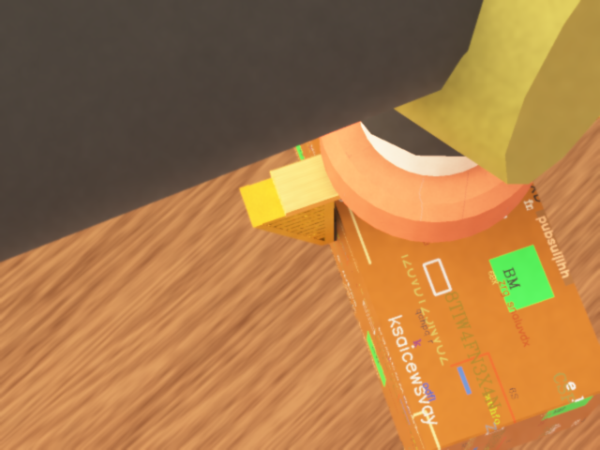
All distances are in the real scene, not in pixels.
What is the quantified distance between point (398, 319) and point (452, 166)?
0.090 meters

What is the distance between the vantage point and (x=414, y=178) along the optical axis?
0.502 meters

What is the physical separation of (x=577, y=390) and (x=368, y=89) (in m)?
0.253

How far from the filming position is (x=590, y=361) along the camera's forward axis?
1.833ft

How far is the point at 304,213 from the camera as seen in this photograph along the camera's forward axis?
0.547 metres

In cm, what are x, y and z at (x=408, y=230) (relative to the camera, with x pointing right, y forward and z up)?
(3.5, 51.5, -0.2)

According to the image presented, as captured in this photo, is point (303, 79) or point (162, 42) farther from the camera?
point (303, 79)

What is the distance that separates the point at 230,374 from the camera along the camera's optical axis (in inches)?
69.38

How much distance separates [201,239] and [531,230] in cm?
129.2

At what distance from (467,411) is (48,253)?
4.373ft

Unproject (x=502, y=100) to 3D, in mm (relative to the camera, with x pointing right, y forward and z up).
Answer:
(46, 359, 28)

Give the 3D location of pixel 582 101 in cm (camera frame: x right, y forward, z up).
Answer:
(7.1, 39.9, 3.1)

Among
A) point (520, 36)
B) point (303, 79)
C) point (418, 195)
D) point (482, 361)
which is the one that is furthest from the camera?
point (482, 361)

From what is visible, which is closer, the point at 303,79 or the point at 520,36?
the point at 303,79

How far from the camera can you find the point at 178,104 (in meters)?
0.282

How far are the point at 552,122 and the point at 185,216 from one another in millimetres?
1492

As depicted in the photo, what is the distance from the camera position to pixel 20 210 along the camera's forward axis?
0.261 metres

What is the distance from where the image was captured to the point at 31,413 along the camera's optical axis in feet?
5.705

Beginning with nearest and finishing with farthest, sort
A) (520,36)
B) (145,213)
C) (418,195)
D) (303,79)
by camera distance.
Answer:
(303,79)
(520,36)
(418,195)
(145,213)

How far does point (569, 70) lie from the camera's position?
372 millimetres

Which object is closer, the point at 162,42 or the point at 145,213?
the point at 162,42

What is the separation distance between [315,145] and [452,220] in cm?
9.5

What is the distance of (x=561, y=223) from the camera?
1859 mm
